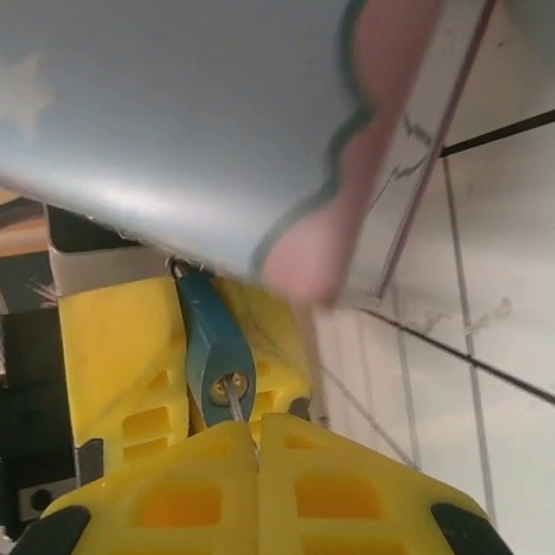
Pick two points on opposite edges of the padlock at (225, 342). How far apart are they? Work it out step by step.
Real span ≈ 1.2 cm
Edges: (187, 346), (247, 340)
Apparent span = √((247 − 187)² + (346 − 340)²) = 60 px
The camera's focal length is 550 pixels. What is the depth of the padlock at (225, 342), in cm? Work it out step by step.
Depth = focal length × real span / apparent span = 550 × 1.2 / 60 = 11.0 cm
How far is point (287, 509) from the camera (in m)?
0.062
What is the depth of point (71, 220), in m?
0.188
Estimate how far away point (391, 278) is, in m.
0.362
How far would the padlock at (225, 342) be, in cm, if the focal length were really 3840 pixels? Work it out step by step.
Depth = focal length × real span / apparent span = 3840 × 1.2 / 60 = 76.8 cm
